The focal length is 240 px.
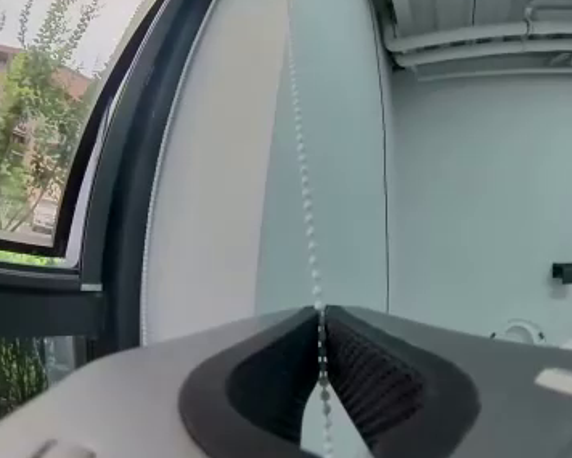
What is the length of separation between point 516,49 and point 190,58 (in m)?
2.129

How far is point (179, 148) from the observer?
0.348m

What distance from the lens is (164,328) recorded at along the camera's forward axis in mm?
321

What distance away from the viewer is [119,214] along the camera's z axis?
13.60 inches

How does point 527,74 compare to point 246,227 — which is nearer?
point 246,227

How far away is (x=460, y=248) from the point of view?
4.385 feet

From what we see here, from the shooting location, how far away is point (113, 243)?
344 mm

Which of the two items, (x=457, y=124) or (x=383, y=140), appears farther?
(x=457, y=124)

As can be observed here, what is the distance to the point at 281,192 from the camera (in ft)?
0.879

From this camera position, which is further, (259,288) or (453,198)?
(453,198)

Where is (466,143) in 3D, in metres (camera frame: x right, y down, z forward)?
(1.286, -0.581, 1.368)

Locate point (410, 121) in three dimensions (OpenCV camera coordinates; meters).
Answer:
(0.945, -0.814, 1.576)

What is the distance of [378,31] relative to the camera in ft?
3.822

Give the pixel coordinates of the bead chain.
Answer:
[301, 155]

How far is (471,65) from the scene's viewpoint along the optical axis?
1309mm

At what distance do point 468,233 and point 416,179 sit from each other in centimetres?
51.6

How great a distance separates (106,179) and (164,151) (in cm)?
10.0

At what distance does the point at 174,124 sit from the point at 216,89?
0.102m
